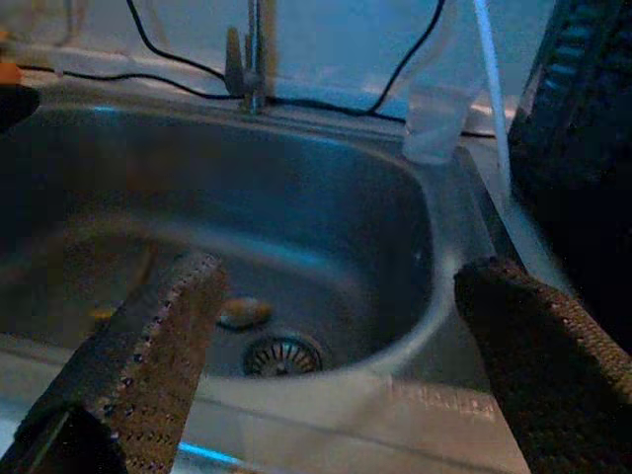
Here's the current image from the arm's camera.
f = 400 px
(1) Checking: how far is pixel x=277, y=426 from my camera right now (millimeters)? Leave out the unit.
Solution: 148
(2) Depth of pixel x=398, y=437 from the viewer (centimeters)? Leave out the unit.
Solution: 14.8
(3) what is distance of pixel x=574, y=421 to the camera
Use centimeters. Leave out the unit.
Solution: 6.6
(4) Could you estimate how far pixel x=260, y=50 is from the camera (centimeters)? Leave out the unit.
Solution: 46.7
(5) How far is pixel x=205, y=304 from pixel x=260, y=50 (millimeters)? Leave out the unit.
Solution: 445
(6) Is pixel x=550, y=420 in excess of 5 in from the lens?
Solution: no
